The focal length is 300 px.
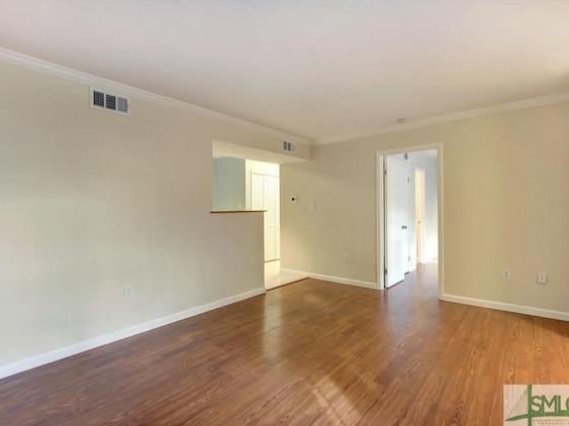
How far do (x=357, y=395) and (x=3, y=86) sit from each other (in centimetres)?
338

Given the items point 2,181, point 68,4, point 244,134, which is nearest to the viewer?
point 68,4

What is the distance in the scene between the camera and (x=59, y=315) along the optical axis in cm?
253

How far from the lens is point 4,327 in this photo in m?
2.27

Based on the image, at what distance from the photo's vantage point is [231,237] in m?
4.01

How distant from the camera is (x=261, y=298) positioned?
13.9 ft

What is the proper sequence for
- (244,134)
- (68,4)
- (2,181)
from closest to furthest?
(68,4) < (2,181) < (244,134)

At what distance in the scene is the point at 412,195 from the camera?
6184 millimetres

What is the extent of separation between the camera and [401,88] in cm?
296

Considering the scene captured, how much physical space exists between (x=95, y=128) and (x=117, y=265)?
4.22 ft

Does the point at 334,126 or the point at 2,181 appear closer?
the point at 2,181

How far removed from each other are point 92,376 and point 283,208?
3.99m

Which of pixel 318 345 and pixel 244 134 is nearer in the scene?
pixel 318 345

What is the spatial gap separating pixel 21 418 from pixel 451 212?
14.7 feet

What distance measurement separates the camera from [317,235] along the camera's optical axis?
5.29 m

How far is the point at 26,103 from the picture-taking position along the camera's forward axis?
236 cm

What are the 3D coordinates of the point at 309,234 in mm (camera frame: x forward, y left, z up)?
(5404, -450, -388)

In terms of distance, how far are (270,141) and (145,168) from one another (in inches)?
78.8

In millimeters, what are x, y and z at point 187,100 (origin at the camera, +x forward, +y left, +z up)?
(3275, 1051, 1220)

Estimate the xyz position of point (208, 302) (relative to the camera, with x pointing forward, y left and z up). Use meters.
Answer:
(3.71, 0.93, -1.10)

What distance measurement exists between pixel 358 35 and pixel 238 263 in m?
3.01

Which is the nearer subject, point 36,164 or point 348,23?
point 348,23

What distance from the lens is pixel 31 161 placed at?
7.83 feet
